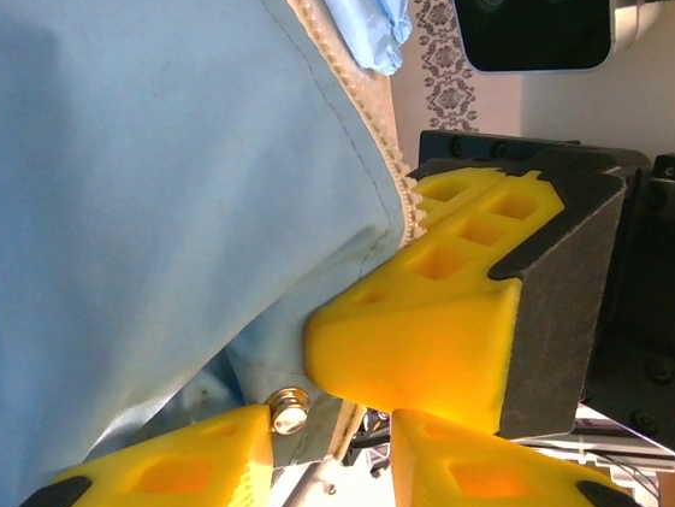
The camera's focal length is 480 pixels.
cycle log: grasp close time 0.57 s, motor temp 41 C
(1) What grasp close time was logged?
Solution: 0.57 s
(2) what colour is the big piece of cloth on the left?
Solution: light blue
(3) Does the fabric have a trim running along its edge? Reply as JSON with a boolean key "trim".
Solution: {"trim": true}
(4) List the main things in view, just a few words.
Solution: fabric, gripper fingers, metal stud, patterned strip, dark-screened device
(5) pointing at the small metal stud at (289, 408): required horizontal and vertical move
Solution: Left by 0.8 cm, up by 0.6 cm
